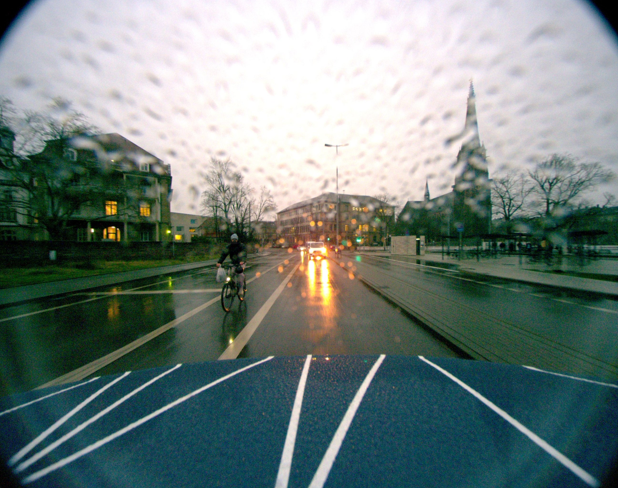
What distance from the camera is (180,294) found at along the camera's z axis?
816 cm

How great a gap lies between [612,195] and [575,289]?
60231 millimetres

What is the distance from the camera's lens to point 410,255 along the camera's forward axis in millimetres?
29783

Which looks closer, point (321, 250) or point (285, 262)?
point (285, 262)

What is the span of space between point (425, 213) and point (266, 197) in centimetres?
5731

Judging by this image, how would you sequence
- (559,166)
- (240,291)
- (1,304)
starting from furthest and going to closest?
1. (559,166)
2. (1,304)
3. (240,291)

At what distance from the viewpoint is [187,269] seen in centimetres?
1611

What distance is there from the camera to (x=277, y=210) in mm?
47726

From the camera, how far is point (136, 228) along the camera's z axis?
4047 cm

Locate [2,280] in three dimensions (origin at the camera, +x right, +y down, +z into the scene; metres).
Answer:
(-13.48, 1.62, 9.62)

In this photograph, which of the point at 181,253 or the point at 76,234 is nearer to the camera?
the point at 181,253

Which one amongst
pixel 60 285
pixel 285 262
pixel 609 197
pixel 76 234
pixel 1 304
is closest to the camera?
pixel 1 304

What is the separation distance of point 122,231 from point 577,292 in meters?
53.5

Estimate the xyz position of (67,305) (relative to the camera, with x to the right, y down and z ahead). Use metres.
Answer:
(-7.90, 2.00, 7.12)

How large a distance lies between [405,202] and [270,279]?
7579 cm

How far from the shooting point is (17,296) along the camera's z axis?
7.84m

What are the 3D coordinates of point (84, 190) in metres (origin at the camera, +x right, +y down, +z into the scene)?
(-31.34, -7.47, 30.57)

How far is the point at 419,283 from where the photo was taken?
8.89 m

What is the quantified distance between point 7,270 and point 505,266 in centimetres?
3129

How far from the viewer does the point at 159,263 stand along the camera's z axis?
1901 centimetres

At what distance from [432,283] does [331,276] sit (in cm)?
452

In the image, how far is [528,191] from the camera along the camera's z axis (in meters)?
48.1
